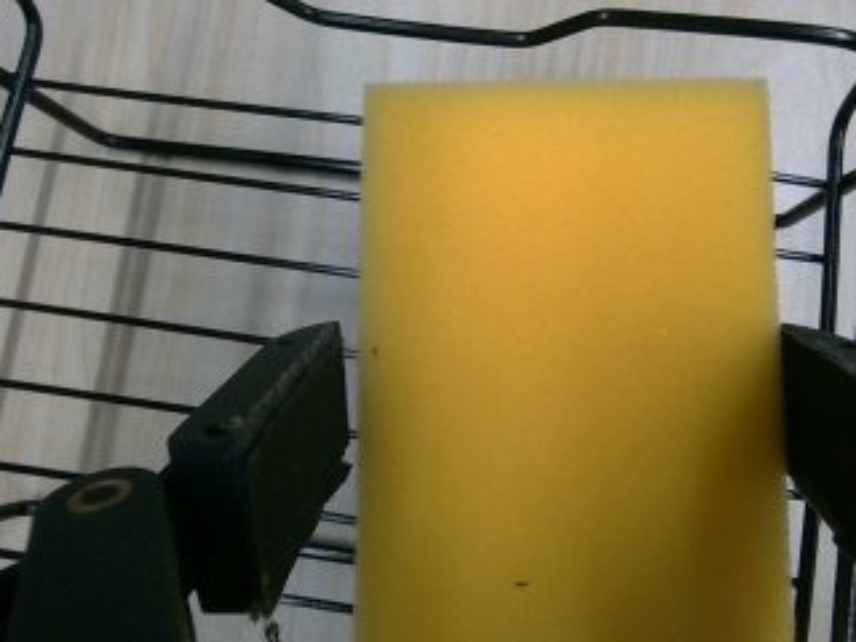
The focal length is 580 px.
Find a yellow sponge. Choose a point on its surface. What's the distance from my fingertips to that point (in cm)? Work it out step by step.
Where the fingertips would meet: at (555, 359), depth ≈ 11.4 cm
Yellow sponge: at (573, 466), depth ≈ 9.3 cm
Ahead = object depth - fingertip depth = 9.3 - 11.4 = -2.1 cm
Right of the fingertips ≈ 0.1 cm
Down from the fingertips ≈ 1.6 cm
Distance = √(ahead² + right² + down²) = √((-2.1)² + 0.1² + 1.6²) = 2.6 cm
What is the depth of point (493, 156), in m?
0.098
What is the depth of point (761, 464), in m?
0.082
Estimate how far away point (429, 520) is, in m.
0.092
